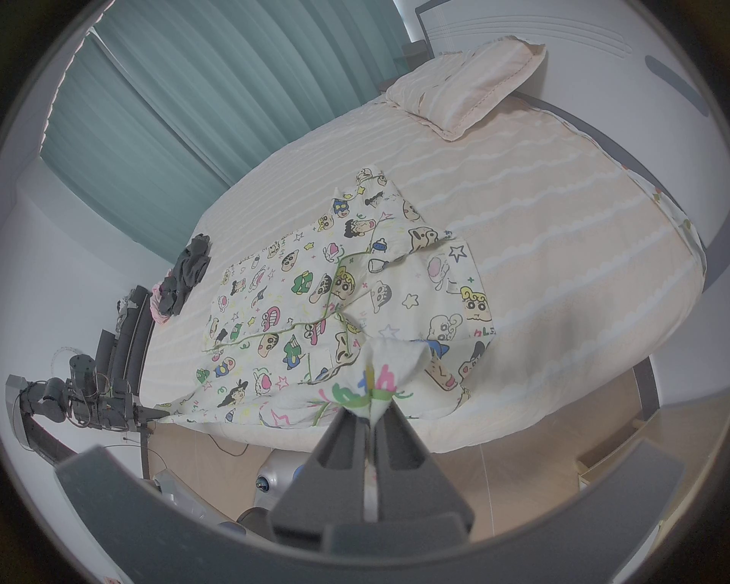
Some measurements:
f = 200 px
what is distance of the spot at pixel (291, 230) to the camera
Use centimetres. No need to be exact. 45 centimetres.
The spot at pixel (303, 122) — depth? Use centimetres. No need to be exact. 112 centimetres.
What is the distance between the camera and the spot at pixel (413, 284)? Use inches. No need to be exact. 10 inches.
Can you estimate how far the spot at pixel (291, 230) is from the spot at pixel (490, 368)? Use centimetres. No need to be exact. 48 centimetres.
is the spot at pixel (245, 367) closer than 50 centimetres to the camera Yes.
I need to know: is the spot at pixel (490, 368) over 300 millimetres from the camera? No.
